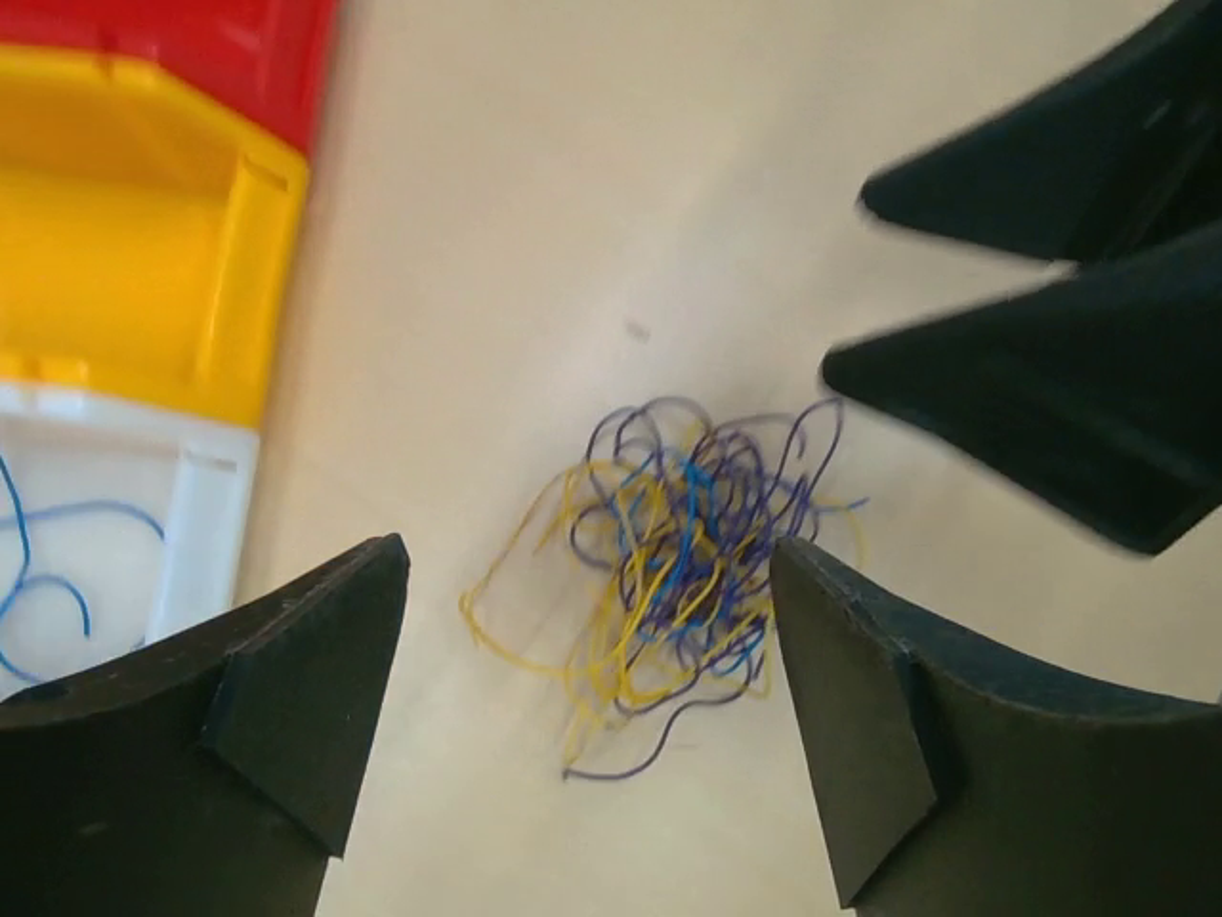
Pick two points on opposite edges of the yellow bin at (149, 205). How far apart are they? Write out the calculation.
Actual span ≈ 12.0 cm
Edge pixels: (99, 392), (162, 72)
Span in the image = √((162 − 99)² + (392 − 72)²) = 326 px
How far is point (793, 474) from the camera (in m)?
0.354
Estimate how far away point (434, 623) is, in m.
0.327
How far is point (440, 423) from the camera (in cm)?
34.0
